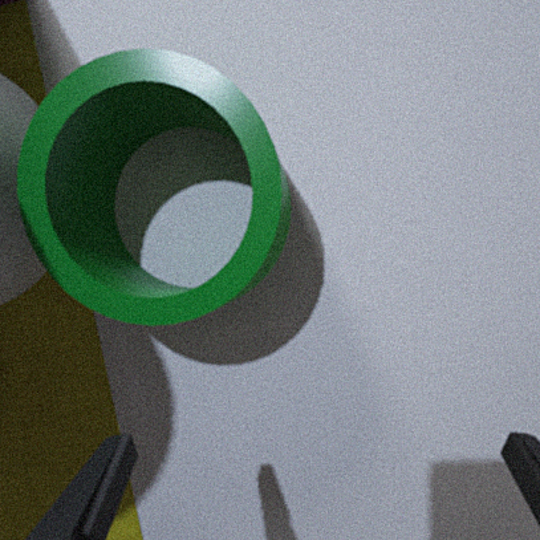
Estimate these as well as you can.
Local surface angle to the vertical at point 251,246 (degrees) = 90
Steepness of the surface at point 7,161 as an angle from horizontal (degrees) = 90
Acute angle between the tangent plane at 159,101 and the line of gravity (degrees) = 0
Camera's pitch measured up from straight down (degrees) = 7
